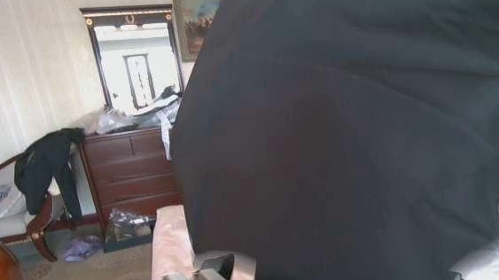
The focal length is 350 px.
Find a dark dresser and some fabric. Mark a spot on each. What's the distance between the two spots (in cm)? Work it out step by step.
Dark dresser: at (128, 169), depth ~ 293.6 cm
Fabric: at (44, 160), depth ~ 242.0 cm
Gap in the image plane ~ 36.4 cm
Depth gap = 293.6 - 242.0 = 51.6 cm
Distance = sqrt(gap in the image plane**2 + depth gap**2) = sqrt(36.4**2 + 51.6**2) = 63.1 cm
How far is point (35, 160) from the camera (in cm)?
241.8
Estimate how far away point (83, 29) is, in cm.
298.4
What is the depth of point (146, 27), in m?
3.10
